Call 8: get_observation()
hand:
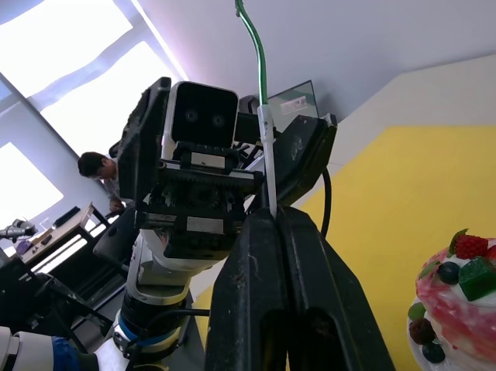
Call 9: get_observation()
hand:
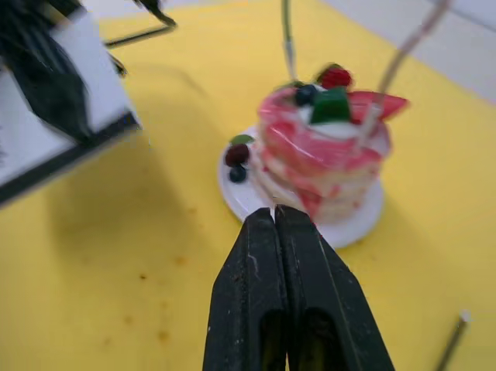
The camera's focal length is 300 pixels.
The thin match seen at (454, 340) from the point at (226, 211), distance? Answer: About 163 mm.
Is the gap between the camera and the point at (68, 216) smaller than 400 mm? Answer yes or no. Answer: Yes.
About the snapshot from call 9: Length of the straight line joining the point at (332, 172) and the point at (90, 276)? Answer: About 155 mm.
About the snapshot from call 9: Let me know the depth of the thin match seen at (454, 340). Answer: About 177 mm.
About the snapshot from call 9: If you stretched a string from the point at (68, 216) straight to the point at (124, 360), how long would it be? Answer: About 103 mm.
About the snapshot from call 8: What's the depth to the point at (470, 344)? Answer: About 177 mm.
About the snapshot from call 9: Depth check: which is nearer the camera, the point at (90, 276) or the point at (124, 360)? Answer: The point at (124, 360).
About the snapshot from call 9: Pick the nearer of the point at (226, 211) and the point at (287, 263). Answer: The point at (287, 263).
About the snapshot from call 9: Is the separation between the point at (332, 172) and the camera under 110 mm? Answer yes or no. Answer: No.
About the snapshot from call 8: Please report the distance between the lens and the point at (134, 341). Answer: About 292 mm.
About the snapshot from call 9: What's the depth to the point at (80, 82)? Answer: About 136 mm.
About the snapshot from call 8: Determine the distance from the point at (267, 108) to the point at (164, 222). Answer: About 72 mm.
